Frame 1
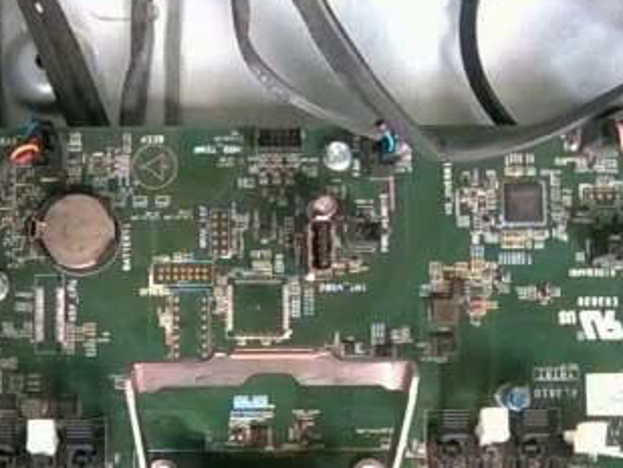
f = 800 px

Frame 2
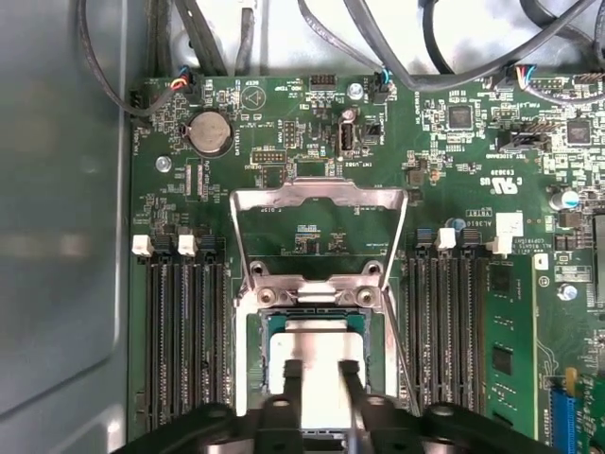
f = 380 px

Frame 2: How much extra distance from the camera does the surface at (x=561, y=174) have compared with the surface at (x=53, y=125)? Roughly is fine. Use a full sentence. How much farther the surface at (x=561, y=174) is than the surface at (x=53, y=125) from the camera: 5 centimeters.
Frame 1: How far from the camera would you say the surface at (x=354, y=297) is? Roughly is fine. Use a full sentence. From where the picture was taken, the surface at (x=354, y=297) is about 22 centimeters away.
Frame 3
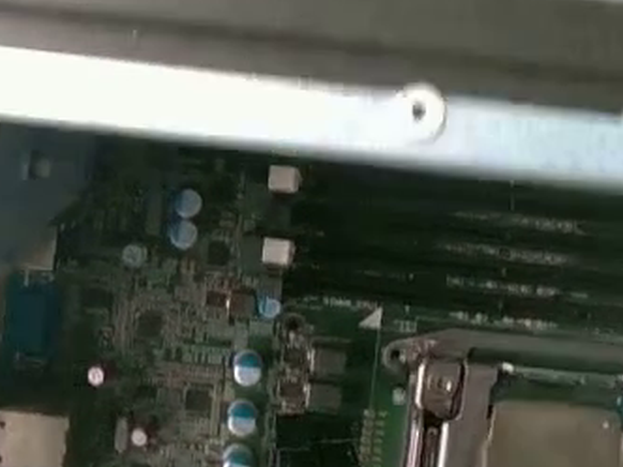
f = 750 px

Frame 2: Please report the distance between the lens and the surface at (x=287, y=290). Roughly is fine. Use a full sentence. From the lens, the surface at (x=287, y=290) is about 17 centimeters away.
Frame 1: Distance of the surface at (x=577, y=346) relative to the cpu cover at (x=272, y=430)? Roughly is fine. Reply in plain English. Straight-line distance, the cpu cover at (x=272, y=430) to the surface at (x=577, y=346): 9 centimeters.
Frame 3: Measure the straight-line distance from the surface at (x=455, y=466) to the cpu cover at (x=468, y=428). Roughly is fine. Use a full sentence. The segment joining the surface at (x=455, y=466) and the cpu cover at (x=468, y=428) has a length of 1 centimeter.
